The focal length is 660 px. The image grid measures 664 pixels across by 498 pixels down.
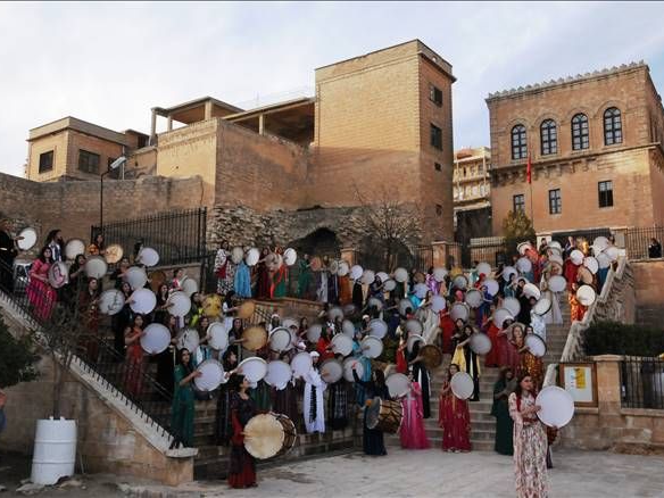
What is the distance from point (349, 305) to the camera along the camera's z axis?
1799cm

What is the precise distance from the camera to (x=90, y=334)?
10676 mm

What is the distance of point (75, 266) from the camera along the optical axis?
11.7 meters

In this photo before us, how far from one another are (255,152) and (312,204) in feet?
17.4

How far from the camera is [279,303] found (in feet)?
59.2

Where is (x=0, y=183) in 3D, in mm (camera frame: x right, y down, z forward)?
(-15706, -3099, 31001)

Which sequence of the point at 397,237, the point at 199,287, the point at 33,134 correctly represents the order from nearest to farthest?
the point at 199,287, the point at 397,237, the point at 33,134

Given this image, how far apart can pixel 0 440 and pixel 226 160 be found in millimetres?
23106

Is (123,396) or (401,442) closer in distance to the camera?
(123,396)

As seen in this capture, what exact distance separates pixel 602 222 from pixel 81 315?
29.6m

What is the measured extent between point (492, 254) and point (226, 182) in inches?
534

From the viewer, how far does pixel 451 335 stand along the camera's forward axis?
51.0ft

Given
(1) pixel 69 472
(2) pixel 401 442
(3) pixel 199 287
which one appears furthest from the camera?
(3) pixel 199 287

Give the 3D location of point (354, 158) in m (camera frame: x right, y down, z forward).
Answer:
(1.27, -5.18, 37.63)

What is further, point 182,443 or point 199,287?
point 199,287

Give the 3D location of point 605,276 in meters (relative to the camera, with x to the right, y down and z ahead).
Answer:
(8.18, 0.83, 19.70)

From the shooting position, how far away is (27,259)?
2352 centimetres

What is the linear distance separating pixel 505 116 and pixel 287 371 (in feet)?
101

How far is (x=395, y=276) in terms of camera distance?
19076mm

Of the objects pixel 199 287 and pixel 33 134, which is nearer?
pixel 199 287

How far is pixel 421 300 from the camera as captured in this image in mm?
17924

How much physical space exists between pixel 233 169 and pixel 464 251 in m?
12.3

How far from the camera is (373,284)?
61.1 ft
